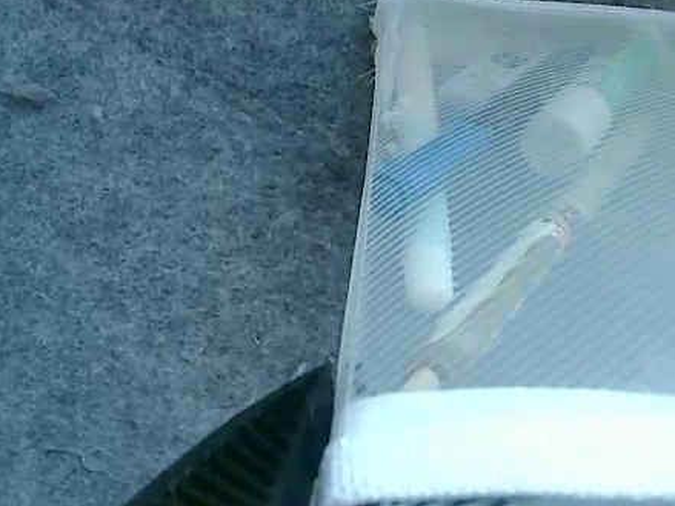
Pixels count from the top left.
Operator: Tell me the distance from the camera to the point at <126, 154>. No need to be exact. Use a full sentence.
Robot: The estimated depth of the point at <126, 154> from the camera is 10 inches.
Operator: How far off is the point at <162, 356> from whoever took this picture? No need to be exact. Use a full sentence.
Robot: The point at <162, 356> has a depth from the camera of 11 inches.
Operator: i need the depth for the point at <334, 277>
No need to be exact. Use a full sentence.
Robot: Looking through the camera, the point at <334, 277> is about 10 inches away.
